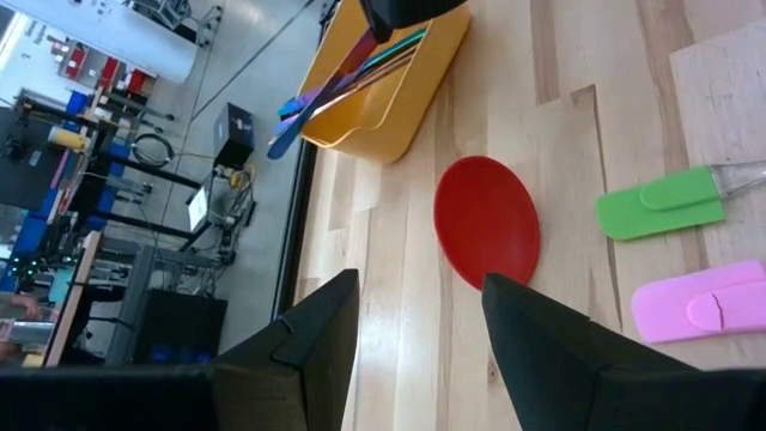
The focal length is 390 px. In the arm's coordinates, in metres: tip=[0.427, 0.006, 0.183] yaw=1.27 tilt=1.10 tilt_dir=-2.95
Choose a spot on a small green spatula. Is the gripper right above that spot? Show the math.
Small green spatula: at (676, 202)
Going straight down, the gripper lands at: (614, 370)
Offset right in the picture ≈ 0.059 m
Offset up in the picture ≈ 0.078 m
Picture right, in the arm's axes = (cos(yaw), sin(yaw)) = (cos(1.27), sin(1.27)) = (0.296, 0.955)
Picture up, in the arm's axes = (-sin(yaw), cos(yaw)) = (-0.955, 0.296)
Move = offset right × picture right + offset up × picture up = 0.059 × (0.296, 0.955) + 0.078 × (-0.955, 0.296) = (-0.057, 0.079) m
New position = tip + move = (0.427, 0.006) + (-0.057, 0.079) = (0.370, 0.085) m
Distance to move = √((-0.057)² + 0.079²) = 0.097 m
Lined up (within 0.02 m)? 0.097 ≥ 0.02, so no
